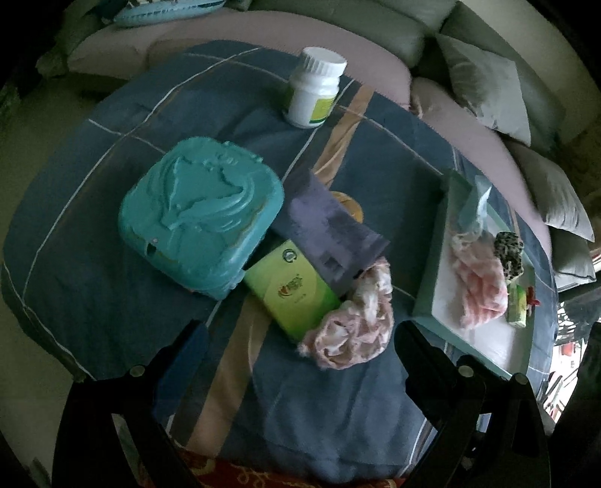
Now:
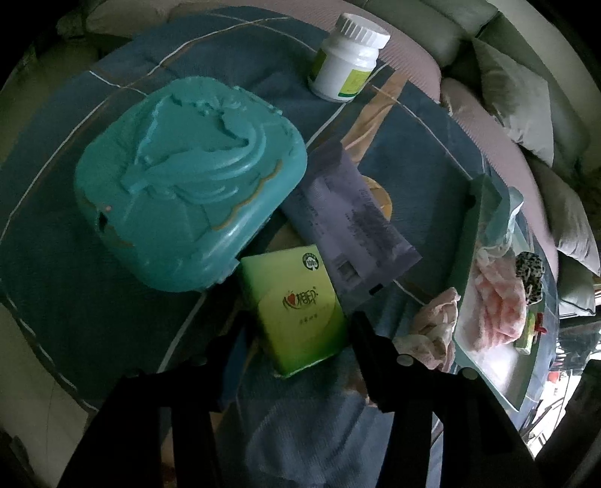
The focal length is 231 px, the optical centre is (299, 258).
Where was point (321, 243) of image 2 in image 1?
[307, 246]
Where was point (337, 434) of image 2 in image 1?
[341, 407]
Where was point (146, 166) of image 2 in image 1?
[178, 211]
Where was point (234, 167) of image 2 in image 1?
[236, 207]
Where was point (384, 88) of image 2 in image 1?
[351, 107]
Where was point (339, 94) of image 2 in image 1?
[310, 121]
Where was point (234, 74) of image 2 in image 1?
[219, 116]
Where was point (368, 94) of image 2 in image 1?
[337, 116]
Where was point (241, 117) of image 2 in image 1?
[235, 170]
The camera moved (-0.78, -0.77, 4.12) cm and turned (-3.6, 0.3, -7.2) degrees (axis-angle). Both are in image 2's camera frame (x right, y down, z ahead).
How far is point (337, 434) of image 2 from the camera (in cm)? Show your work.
Match in image 1: (341, 407)
Lens distortion: too large to triangulate
Depth by eye: about 12.7 cm
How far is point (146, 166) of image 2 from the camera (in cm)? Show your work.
Match in image 1: (178, 211)
Lens distortion: too large to triangulate
Depth by eye: about 5.7 cm
